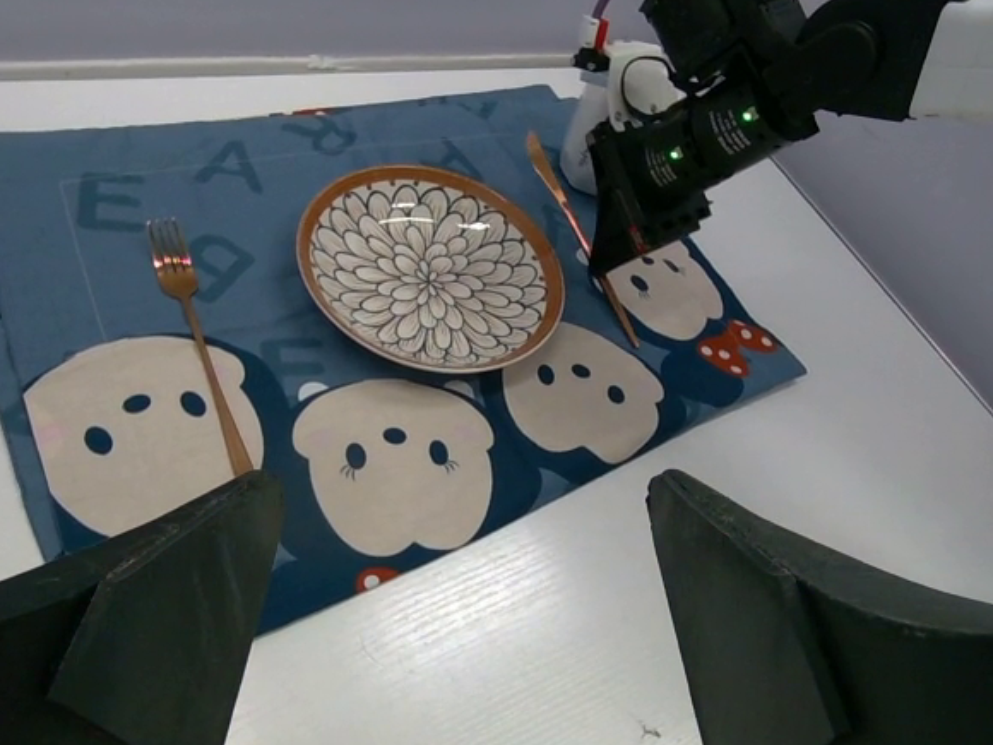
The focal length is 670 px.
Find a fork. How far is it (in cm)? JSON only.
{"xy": [175, 274], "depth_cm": 46.5}
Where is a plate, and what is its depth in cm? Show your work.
Location: (423, 262)
Endpoints: (308, 208), (551, 329)
Size in pixels = √((551 - 308)² + (329 - 208)²) = 271 px
True size ≈ 20.3 cm
Distance from the camera = focal length · true size / size in pixels = 670 · 20.3 / 271 = 50.2 cm
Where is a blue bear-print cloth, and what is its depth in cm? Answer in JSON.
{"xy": [404, 464], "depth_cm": 44.7}
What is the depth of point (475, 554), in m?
0.430
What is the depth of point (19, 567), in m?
0.348
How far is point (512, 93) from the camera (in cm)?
71.2
